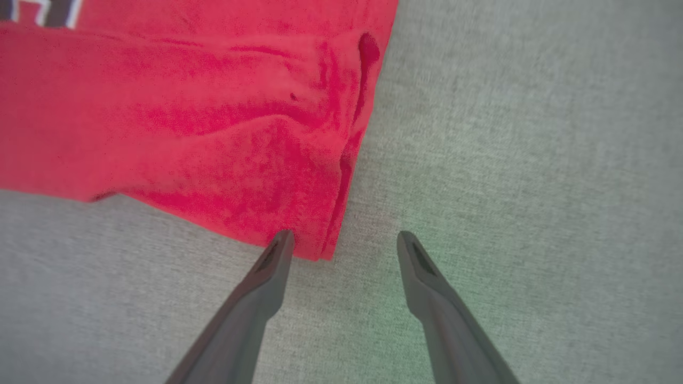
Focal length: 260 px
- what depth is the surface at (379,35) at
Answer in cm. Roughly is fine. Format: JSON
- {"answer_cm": 11}
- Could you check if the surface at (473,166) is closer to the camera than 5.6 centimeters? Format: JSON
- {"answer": false}
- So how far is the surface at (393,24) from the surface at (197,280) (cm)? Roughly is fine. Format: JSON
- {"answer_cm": 14}
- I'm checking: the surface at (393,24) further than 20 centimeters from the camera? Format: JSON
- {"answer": false}
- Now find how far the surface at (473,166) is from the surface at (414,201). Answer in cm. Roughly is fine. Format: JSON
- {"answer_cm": 3}
